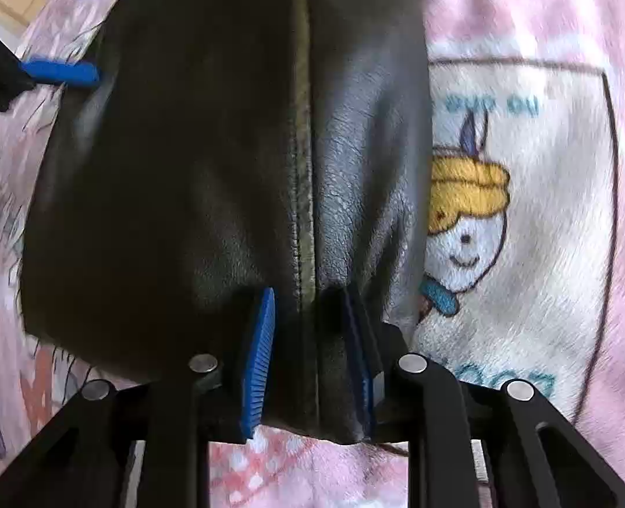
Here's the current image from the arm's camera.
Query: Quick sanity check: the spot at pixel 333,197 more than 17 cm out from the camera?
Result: no
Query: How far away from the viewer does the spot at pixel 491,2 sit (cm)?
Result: 14.3 cm
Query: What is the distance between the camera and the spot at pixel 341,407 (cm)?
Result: 11.6 cm
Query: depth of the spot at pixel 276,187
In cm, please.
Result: 12.7 cm
